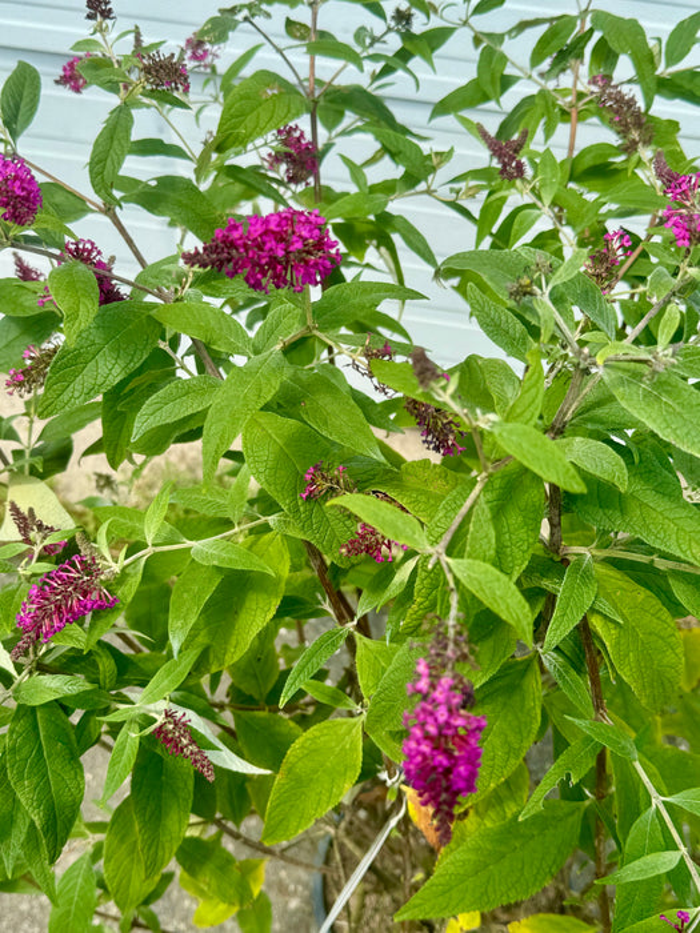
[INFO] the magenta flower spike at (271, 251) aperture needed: 4 cm
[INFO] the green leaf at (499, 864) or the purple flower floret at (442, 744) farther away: the green leaf
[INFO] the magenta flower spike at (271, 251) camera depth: 66 cm
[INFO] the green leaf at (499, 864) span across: 5 cm
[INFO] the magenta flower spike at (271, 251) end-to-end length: 9 cm
